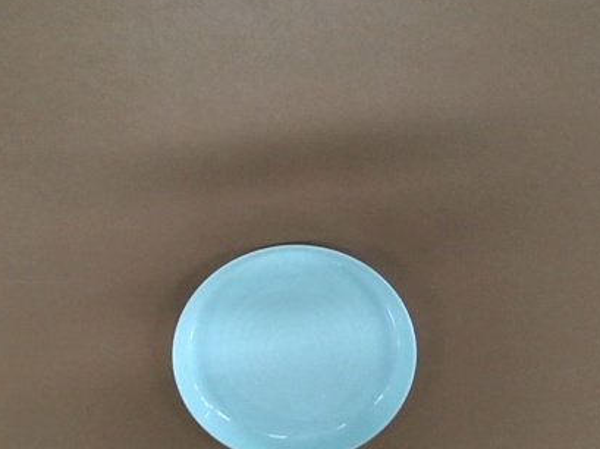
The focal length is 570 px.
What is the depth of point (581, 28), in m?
0.362
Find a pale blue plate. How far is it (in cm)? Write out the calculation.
Pixel: (294, 344)
Edge pixels: (173, 354), (415, 354)
Size in the image = 415 - 173 = 242 px
True size: about 18.5 cm
Depth = focal length * true size / size in the image = 570 * 18.5 / 242 = 43.6 cm
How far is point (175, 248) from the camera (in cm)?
41.6
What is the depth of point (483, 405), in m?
0.459
